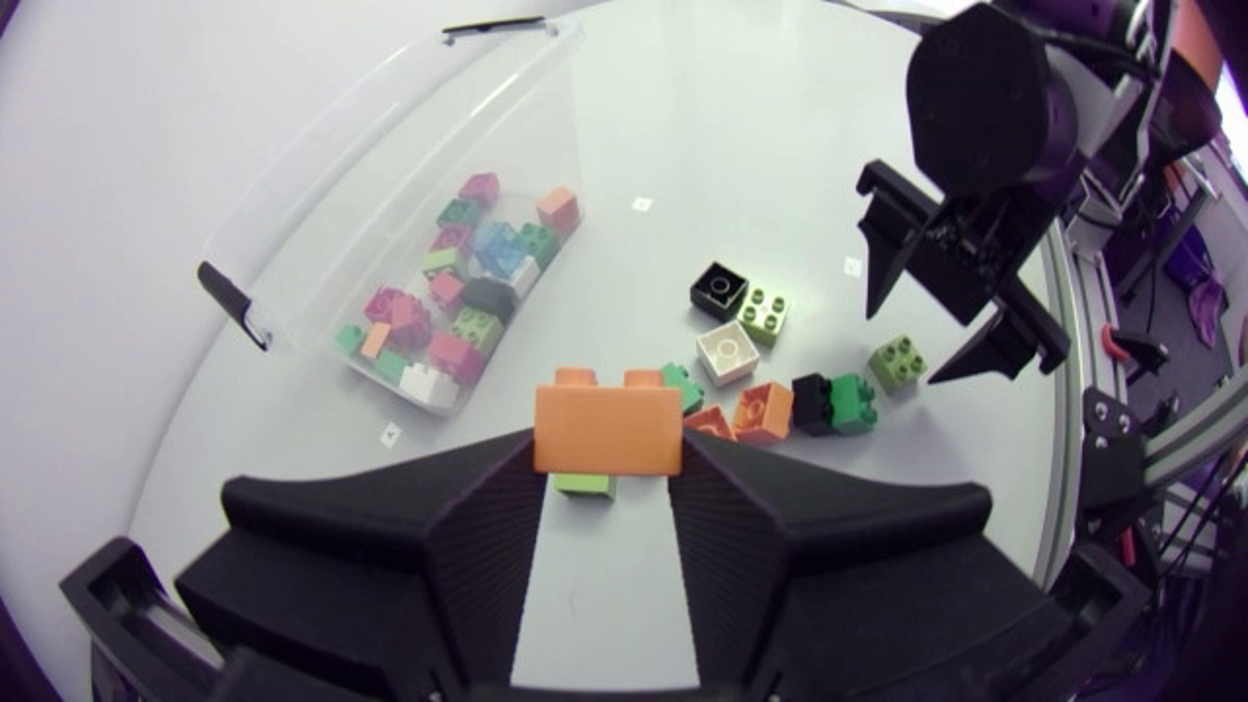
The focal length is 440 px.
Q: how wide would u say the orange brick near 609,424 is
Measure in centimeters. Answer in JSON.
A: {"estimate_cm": 2.0}
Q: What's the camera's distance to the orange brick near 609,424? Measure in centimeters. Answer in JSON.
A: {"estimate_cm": 9.3}
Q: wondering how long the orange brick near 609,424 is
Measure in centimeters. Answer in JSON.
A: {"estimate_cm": 3.2}
